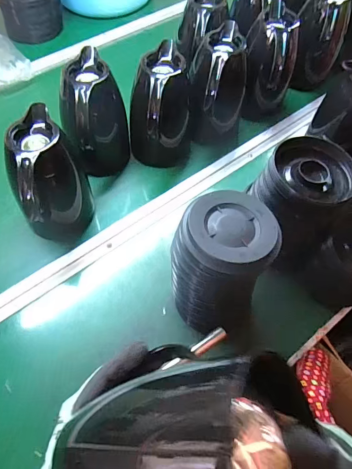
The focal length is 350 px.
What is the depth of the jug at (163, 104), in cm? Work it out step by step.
Opposite edges: (163, 40), (165, 167)
Real size ≈ 24.6 cm
Apparent size = sqrt((165 - 163)^2 + (167 - 40)^2) = 127 px
Depth = focal length * real size / apparent size = 350 * 24.6 / 127 = 67.8 cm
